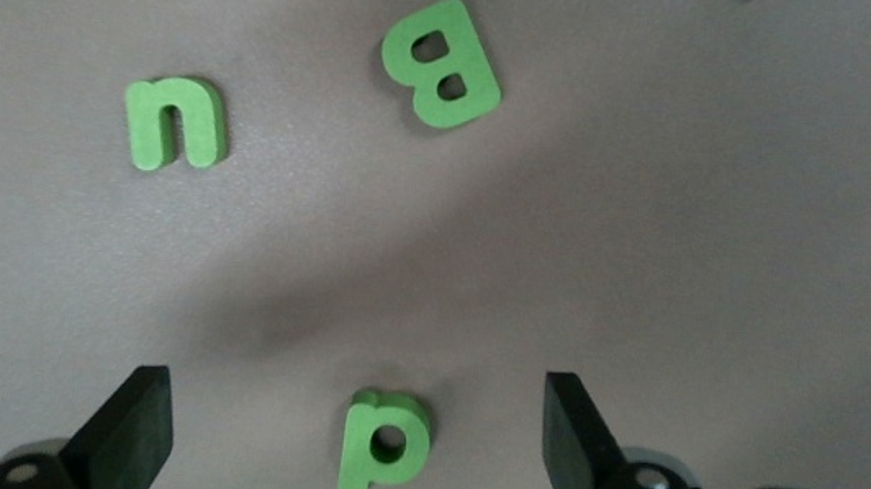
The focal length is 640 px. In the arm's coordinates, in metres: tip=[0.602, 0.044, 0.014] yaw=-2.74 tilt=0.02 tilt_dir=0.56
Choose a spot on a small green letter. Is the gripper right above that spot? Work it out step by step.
Small green letter: at (446, 17)
Spot straight below the gripper: (363, 373)
Gap right in the picture ≈ 0.025 m
Gap up in the picture ≈ 0.099 m
Picture right, in the arm's axes = (cos(yaw), sin(yaw)) = (cos(-2.74), sin(-2.74)) = (-0.920, -0.391)
Picture up, in the arm's axes = (-sin(yaw), cos(yaw)) = (0.391, -0.920)
Move = gap right × picture right + gap up × picture up = 0.025 × (-0.920, -0.391) + 0.099 × (0.391, -0.920) = (0.016, -0.101) m
New position = tip + move = (0.602, 0.044) + (0.016, -0.101) = (0.618, -0.057) m
Length of the move = √(0.016² + (-0.101)²) = 0.102 m
Lined up (within 0.02 m)? 0.102 ≥ 0.02, so no
